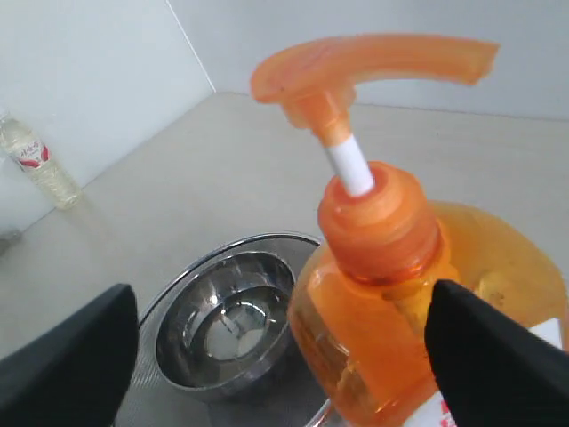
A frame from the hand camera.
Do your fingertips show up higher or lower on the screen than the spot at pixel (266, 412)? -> Higher.
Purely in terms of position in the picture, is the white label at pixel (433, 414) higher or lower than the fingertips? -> Lower.
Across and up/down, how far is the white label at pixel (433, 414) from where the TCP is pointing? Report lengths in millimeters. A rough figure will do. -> Right: 49 mm and down: 44 mm.
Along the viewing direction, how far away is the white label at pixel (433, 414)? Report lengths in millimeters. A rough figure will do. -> About 142 mm.
